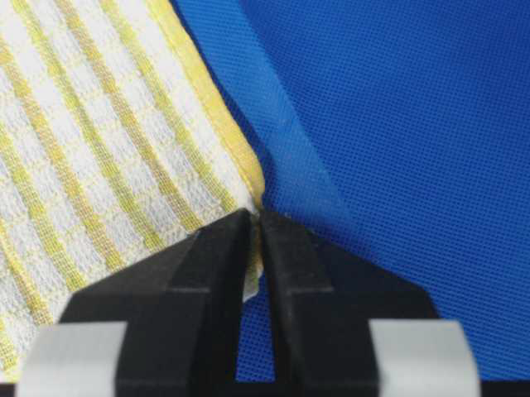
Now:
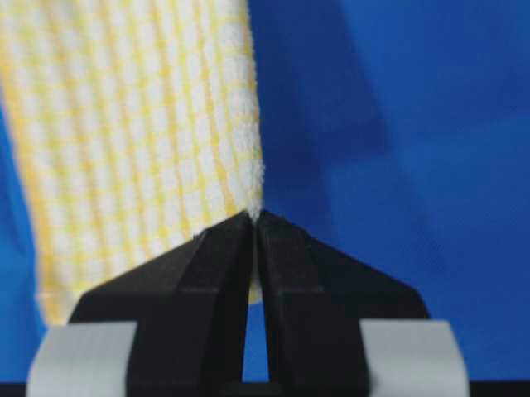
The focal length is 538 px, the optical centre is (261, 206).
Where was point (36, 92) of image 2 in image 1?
out of view
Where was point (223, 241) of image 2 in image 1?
on the gripper
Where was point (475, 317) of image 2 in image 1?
out of view
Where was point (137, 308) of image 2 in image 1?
on the gripper
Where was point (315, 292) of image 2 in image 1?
on the gripper
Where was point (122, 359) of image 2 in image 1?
on the gripper
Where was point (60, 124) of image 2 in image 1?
out of view
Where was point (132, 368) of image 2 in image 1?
on the gripper
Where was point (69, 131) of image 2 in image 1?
out of view
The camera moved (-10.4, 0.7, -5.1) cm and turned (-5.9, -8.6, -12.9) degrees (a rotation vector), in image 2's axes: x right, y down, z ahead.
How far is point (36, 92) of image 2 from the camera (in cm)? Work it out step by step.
Match in image 1: out of view, so can't triangulate
Depth ≈ 22.5 cm
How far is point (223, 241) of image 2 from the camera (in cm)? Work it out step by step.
Match in image 1: it moves with the camera, so can't triangulate
Depth ≈ 11.9 cm
